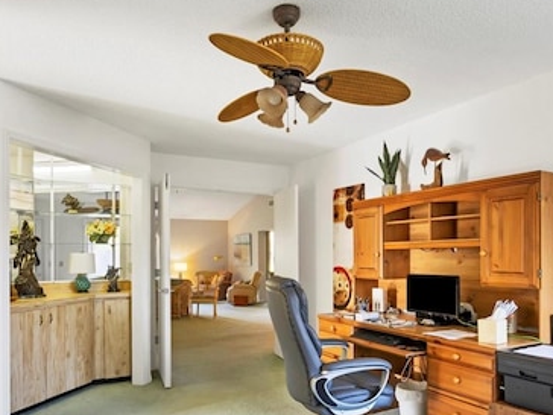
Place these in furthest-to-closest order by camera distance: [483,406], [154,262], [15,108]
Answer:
[154,262]
[15,108]
[483,406]

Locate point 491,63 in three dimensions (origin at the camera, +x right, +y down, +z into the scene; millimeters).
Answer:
(1349, -891, 2917)

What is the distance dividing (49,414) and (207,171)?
124 inches

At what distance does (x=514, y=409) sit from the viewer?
2.27 m

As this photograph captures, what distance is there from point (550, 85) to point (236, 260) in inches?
413

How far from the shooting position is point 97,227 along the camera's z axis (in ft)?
17.0

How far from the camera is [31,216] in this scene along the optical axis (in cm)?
481

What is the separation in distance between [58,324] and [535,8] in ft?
14.1

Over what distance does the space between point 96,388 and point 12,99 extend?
280 cm

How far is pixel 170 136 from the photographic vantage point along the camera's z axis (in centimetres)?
471

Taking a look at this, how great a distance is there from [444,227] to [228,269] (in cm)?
998

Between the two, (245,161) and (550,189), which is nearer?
(550,189)

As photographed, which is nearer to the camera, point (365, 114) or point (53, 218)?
point (365, 114)

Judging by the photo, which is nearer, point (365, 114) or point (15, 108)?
point (15, 108)

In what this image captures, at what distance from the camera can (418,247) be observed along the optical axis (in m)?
3.62

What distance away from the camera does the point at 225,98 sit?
3581 millimetres

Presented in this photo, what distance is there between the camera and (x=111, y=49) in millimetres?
2789

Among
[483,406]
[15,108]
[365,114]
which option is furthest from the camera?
[365,114]

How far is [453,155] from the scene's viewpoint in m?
3.70

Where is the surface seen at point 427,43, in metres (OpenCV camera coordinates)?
(0.87, -0.93, 2.68)

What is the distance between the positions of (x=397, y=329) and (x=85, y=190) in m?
3.94

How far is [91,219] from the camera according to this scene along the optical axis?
5.28m

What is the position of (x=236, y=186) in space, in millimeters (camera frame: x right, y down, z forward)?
(-512, -251, 5868)
